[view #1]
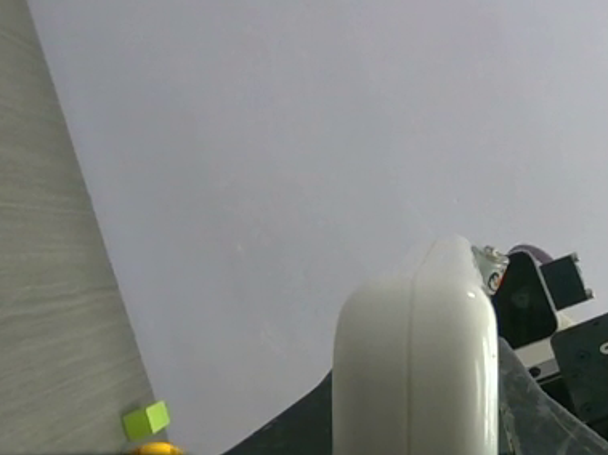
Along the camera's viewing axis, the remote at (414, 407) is 7 centimetres out.
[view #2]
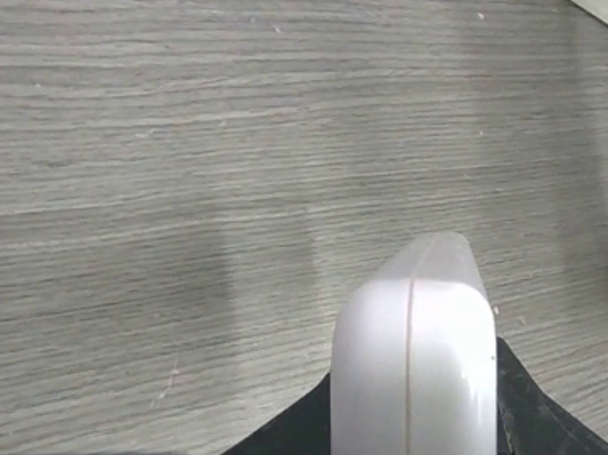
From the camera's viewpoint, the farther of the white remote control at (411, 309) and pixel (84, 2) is pixel (84, 2).
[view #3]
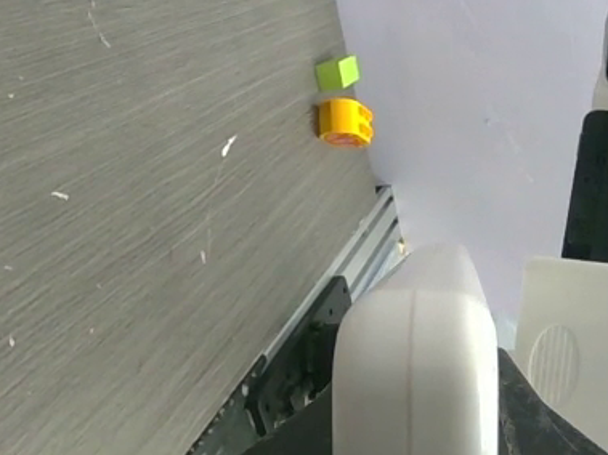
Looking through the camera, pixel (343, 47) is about 75 centimetres away.
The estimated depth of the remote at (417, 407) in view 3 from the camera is 7 centimetres.
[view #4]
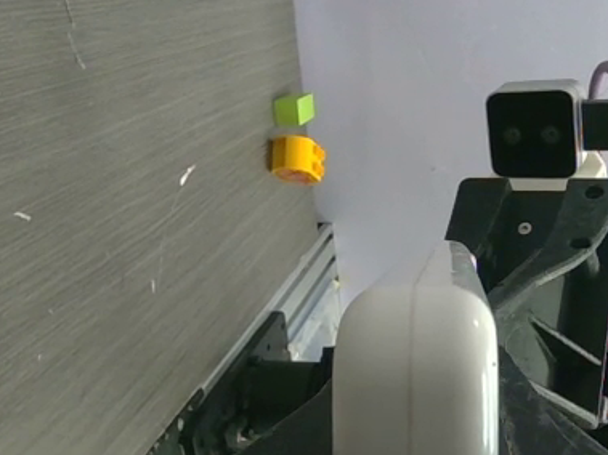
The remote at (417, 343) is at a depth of 7 centimetres.
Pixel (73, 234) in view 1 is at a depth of 73 centimetres.
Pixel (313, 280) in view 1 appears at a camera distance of 79 centimetres.
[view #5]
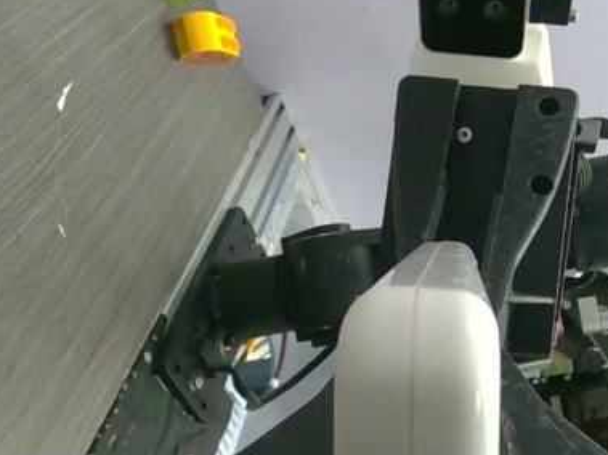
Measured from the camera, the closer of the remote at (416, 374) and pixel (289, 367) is the remote at (416, 374).
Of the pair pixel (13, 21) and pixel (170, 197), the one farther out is pixel (170, 197).
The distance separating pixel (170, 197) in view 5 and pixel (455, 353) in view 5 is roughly 51 centimetres.
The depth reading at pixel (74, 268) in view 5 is 45 centimetres.
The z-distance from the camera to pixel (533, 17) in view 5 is 27 centimetres.
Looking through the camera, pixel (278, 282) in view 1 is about 79 centimetres away.
